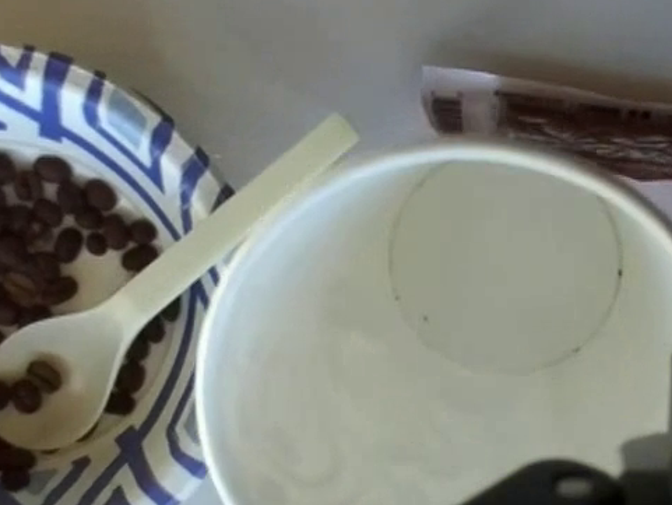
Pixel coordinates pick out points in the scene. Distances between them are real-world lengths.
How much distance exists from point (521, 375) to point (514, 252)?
0.029 metres

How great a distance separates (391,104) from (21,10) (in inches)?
4.45

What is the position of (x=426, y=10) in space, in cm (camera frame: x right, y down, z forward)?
(3.0, -7.9, 34.1)

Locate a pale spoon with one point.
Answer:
(236, 221)

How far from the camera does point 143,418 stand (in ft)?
1.094

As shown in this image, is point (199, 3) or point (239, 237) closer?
point (239, 237)

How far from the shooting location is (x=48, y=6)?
339mm

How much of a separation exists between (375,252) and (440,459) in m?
0.047

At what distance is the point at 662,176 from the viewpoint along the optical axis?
33.8 centimetres

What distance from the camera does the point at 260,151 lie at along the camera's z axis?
34.1 centimetres

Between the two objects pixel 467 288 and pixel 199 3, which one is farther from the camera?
pixel 199 3

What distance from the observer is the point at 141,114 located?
30.4cm

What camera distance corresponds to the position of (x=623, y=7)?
13.49 inches

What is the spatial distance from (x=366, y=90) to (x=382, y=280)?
4.99 inches

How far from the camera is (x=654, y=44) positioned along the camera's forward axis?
343 millimetres

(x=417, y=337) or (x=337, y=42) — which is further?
(x=337, y=42)

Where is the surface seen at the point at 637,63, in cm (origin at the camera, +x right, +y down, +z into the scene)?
(10.3, -6.5, 34.3)

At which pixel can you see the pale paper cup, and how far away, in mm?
(503, 265), 225 mm

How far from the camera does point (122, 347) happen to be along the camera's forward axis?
31.7 centimetres
